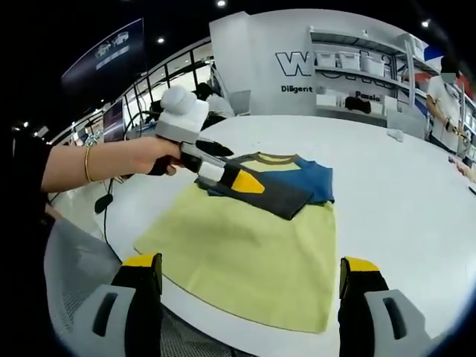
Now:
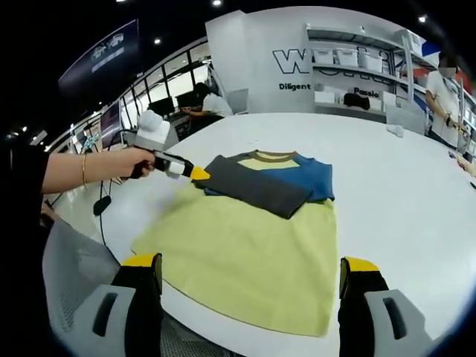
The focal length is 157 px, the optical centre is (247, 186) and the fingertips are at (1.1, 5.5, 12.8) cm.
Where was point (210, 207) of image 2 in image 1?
[212, 207]
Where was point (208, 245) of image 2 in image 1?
[211, 245]
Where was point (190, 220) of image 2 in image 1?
[193, 220]
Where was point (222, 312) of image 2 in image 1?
[223, 309]
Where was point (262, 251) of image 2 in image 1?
[264, 251]
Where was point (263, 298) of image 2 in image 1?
[265, 296]
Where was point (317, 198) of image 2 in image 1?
[317, 201]
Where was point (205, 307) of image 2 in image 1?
[207, 304]
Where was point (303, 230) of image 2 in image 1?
[303, 231]
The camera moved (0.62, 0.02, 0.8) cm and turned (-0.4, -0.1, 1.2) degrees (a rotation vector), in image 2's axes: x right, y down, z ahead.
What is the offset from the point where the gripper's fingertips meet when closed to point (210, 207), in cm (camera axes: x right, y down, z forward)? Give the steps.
In image 1: (212, 207)
Lens distortion: small
Without the rotation = (212, 207) rotated by (0.4, 0.1, -1.2) degrees = (213, 207)
Shift in x = 213 - 210 = 3 px, too small to triangulate
Depth by eye ≈ 32.1 cm
Right of the camera ≈ -7.8 cm
Down from the camera ≈ 4.3 cm
Offset = (right, down, depth) - fingertips = (-7.8, 4.3, 32.1) - (1.1, 5.5, 12.8) = (-8.9, -1.2, 19.3) cm
Between the fingers? no
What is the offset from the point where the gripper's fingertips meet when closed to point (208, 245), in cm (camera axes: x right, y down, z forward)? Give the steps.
In image 1: (211, 245)
Lens distortion: small
Without the rotation = (211, 245) rotated by (0.4, 0.1, -1.2) degrees = (213, 244)
Shift in x = 213 - 208 = 5 px, too small to triangulate
Depth by eye ≈ 24.3 cm
Right of the camera ≈ -6.4 cm
Down from the camera ≈ 9.9 cm
Offset = (right, down, depth) - fingertips = (-6.4, 9.9, 24.3) - (1.1, 5.5, 12.8) = (-7.5, 4.4, 11.5) cm
Between the fingers? no
